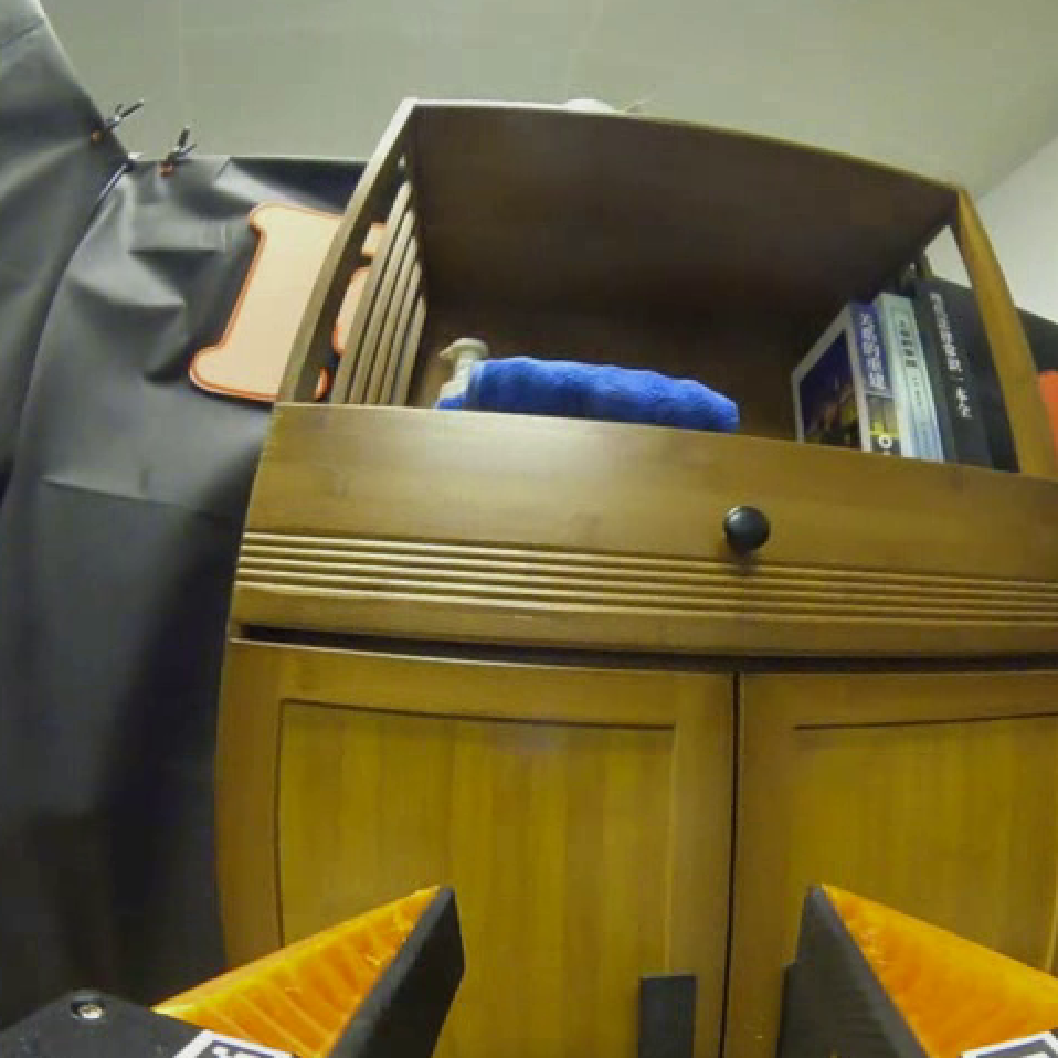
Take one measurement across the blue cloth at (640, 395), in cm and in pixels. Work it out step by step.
True size ~ 16.5 cm
Edges: (471, 381), (735, 403)
Size in pixels = sqrt((735 - 471)**2 + (403 - 381)**2) = 265 px
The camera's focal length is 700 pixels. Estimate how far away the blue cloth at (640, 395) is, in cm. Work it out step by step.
Depth = focal length * true size / size in pixels = 700 * 16.5 / 265 = 43.6 cm
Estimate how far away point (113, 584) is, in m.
0.545
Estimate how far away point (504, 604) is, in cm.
34.2
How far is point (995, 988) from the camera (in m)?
0.089
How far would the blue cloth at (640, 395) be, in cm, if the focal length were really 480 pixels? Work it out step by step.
Depth = focal length * true size / size in pixels = 480 * 16.5 / 265 = 29.9 cm
